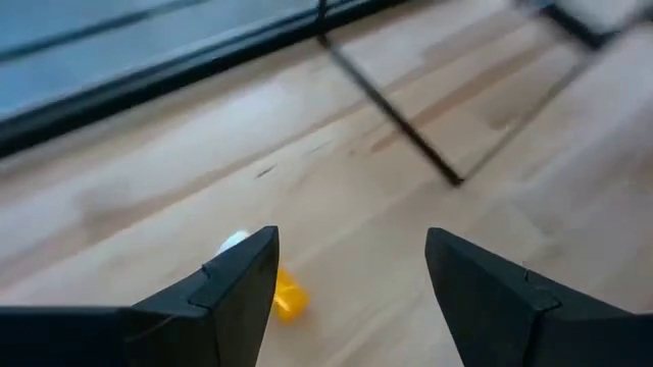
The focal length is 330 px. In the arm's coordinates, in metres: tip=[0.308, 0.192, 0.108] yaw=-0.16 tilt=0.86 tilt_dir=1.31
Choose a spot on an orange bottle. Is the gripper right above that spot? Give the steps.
Orange bottle: at (283, 297)
Where the gripper would land: (325, 304)
Gap right in the image ≈ -0.027 m
Gap up in the image ≈ 0.002 m
Image right, in the arm's axes = (cos(yaw), sin(yaw)) = (cos(-0.16), sin(-0.16)) = (0.987, -0.159)
Image up, in the arm's axes = (-sin(yaw), cos(yaw)) = (0.159, 0.987)
Move = gap right * image right + gap up * image up = -0.027 * (0.987, -0.159) + 0.002 * (0.159, 0.987) = (-0.026, 0.006) m
Target = tip + move = (0.308, 0.192) + (-0.026, 0.006) = (0.282, 0.198) m
Distance to move = sqrt((-0.026)^2 + 0.006^2) = 0.027 m
Lined up (within 0.02 m)? 0.027 >= 0.02, so no
